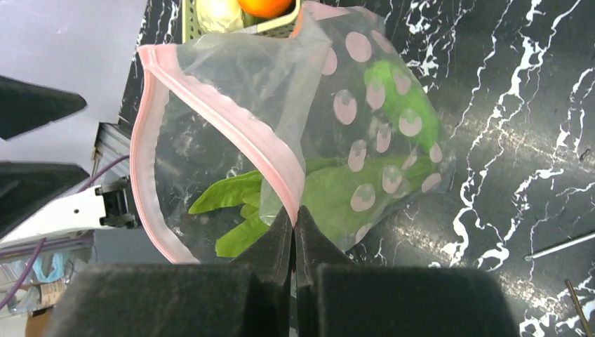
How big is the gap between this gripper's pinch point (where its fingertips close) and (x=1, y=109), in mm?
266

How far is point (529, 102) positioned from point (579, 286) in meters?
0.20

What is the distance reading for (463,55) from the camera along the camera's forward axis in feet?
1.18

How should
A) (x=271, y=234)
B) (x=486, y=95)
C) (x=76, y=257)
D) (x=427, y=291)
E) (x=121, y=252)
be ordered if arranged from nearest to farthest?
(x=427, y=291), (x=271, y=234), (x=486, y=95), (x=121, y=252), (x=76, y=257)

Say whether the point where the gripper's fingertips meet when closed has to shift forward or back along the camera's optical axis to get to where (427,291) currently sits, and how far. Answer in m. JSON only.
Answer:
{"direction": "back", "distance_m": 0.117}

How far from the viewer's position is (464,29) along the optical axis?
35.8 centimetres

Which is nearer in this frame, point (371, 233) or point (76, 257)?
point (371, 233)

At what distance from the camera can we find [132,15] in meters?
0.66

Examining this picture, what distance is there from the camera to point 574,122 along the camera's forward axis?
1.015ft

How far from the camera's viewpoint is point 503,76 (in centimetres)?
33.9

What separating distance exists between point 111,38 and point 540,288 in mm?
856

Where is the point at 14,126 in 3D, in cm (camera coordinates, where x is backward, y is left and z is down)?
(-25.8, 24.3, -3.8)

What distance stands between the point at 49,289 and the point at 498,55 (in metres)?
1.03

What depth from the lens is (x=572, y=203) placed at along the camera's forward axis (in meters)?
0.31

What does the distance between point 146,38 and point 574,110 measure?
732mm

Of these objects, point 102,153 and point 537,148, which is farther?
point 102,153

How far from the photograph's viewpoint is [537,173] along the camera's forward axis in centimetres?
32.4

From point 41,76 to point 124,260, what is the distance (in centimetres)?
41.6

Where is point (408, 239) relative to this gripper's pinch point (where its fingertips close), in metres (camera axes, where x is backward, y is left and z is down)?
(-0.239, -0.143, 0.068)

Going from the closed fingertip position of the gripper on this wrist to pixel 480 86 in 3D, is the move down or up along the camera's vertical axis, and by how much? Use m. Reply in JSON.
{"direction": "up", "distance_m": 0.118}

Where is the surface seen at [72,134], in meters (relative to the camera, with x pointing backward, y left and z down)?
(-0.683, 0.512, -0.084)

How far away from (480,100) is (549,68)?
0.07 metres

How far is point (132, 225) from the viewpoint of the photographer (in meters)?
0.46

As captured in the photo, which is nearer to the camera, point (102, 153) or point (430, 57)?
point (430, 57)

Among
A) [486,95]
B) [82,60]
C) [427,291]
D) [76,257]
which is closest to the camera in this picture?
[427,291]

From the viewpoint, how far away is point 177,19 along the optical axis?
1.979 ft

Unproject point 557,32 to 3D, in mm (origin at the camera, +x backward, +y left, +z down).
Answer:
(-316, -272, -146)
